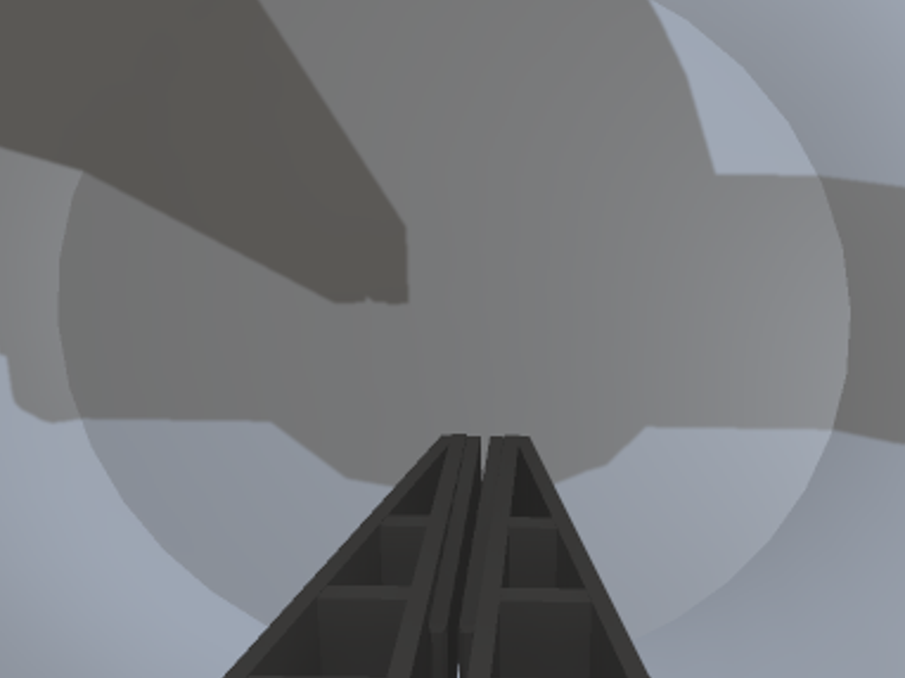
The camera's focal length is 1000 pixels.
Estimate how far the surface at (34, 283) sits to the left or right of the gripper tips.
Left 6.8 cm.
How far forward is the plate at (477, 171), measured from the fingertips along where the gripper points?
2.8 cm.
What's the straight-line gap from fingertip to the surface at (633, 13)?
6.4 cm.
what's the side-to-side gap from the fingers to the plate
Left 0.3 cm.
